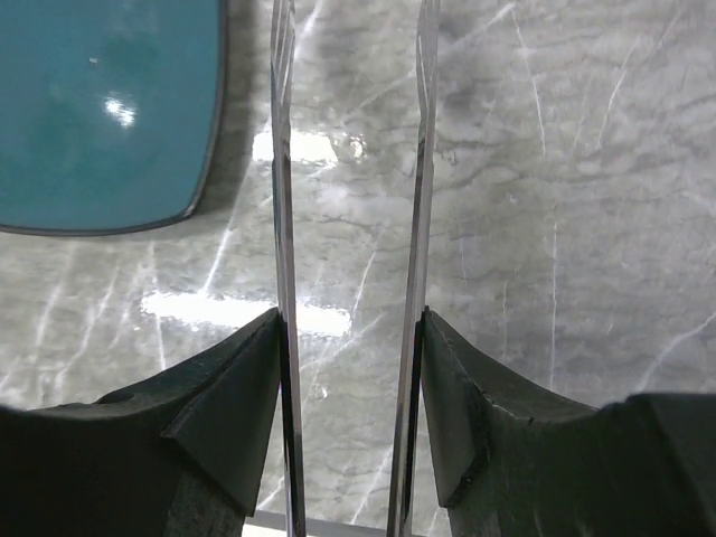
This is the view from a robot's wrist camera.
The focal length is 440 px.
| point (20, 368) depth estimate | 0.26 m |
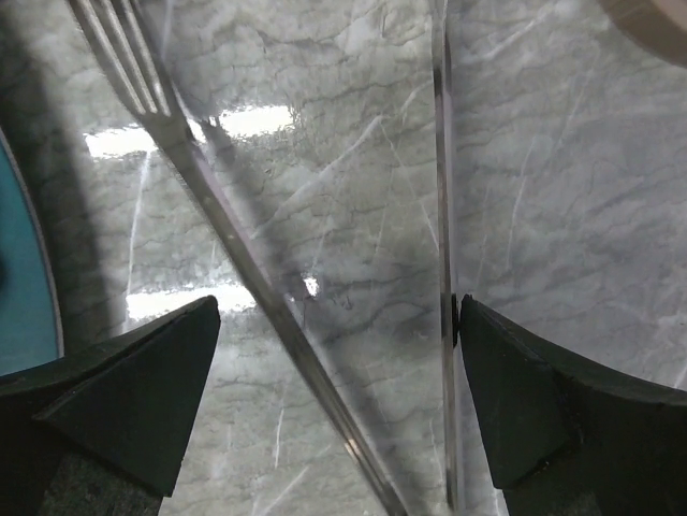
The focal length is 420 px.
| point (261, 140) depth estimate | 0.16 m |
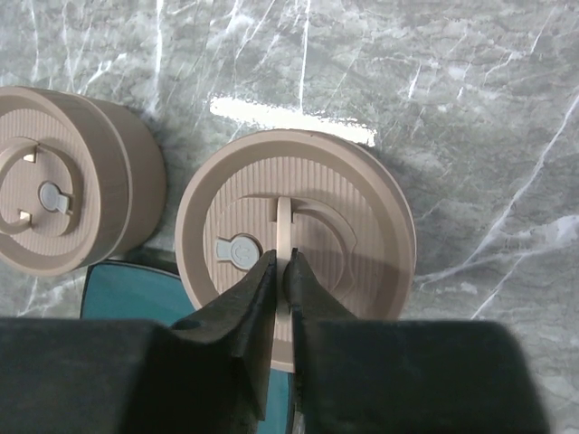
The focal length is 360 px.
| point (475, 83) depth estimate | 0.18 m |
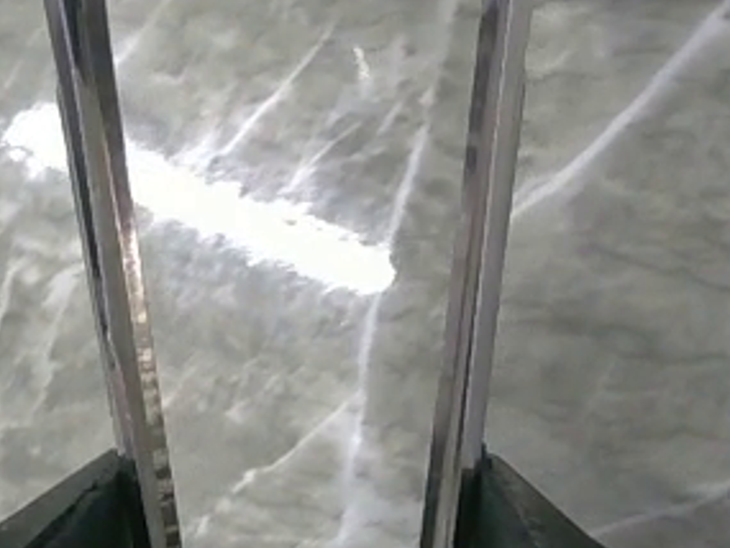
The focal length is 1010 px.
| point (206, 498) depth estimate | 0.22 m |
